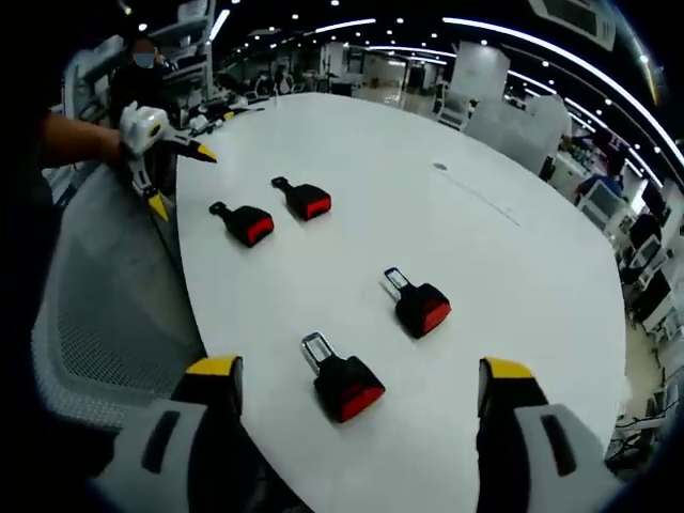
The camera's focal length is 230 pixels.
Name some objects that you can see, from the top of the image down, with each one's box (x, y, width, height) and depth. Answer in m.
white office chair: [437, 91, 33, 38], 2.260 m
black red seat belt buckle: [271, 176, 60, 44], 0.318 m
black red seat belt buckle: [209, 201, 66, 47], 0.273 m
black red seat belt buckle: [384, 267, 67, 72], 0.216 m
black red seat belt buckle: [301, 332, 85, 91], 0.162 m

